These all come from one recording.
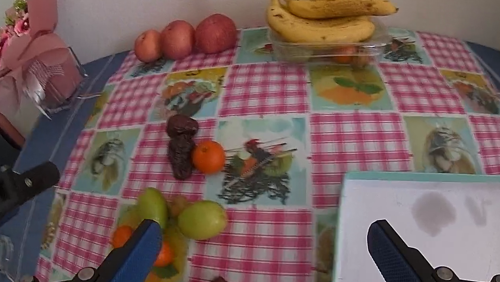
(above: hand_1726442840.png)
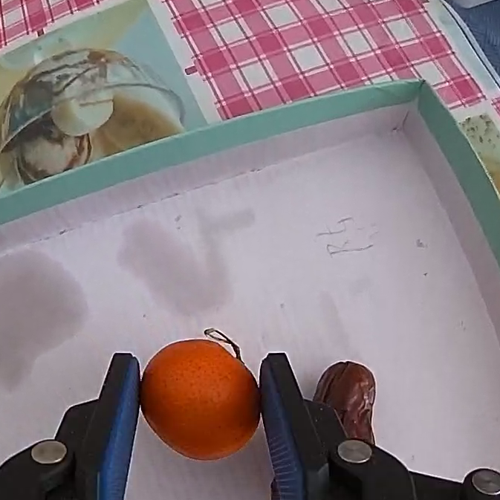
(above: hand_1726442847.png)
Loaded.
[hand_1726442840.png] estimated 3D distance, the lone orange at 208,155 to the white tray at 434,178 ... 253mm
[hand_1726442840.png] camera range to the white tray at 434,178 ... 214mm
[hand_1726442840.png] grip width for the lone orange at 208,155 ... 38mm
